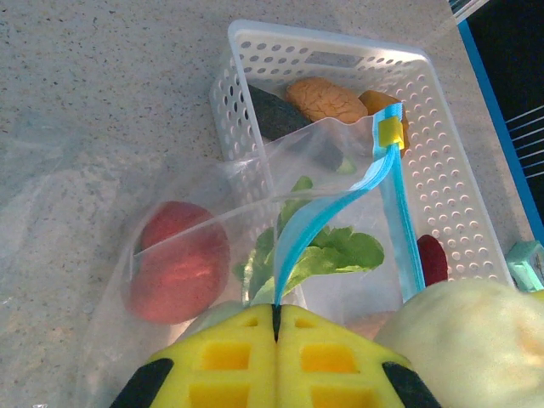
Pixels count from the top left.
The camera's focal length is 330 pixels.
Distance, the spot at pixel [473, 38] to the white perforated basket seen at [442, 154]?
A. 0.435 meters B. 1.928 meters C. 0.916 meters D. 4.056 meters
A
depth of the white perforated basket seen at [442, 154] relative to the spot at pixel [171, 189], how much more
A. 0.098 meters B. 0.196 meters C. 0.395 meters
A
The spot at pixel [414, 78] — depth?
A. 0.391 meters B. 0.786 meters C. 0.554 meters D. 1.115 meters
A
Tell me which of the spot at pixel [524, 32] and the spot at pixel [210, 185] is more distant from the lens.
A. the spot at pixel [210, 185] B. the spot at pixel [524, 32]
B
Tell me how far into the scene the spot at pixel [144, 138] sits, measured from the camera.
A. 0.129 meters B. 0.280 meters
B
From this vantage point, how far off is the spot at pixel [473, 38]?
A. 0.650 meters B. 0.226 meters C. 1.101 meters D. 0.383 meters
A
